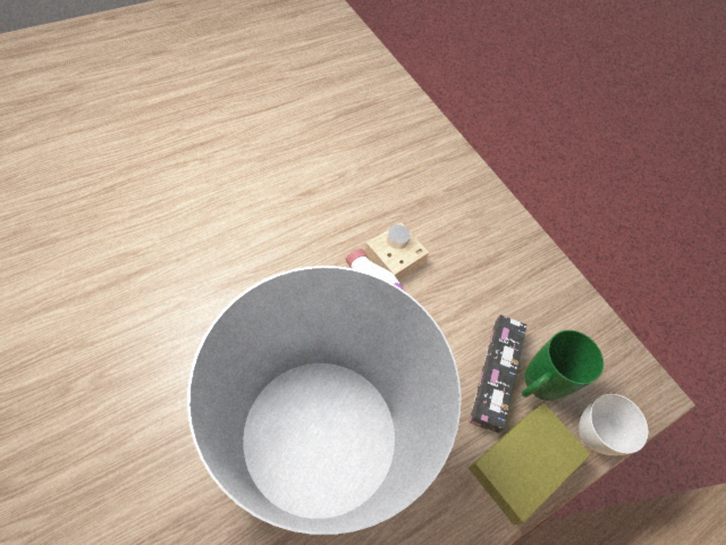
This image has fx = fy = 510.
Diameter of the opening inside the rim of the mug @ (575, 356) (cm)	6.8 cm
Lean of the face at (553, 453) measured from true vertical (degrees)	90°
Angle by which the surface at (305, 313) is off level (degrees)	83°
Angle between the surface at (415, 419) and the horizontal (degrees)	82°
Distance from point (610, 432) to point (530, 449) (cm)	13.6 cm
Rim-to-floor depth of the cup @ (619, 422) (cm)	5.4 cm
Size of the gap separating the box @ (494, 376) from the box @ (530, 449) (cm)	0.7 cm
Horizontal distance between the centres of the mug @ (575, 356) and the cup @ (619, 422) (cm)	9.2 cm
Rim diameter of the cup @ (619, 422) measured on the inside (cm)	7.1 cm
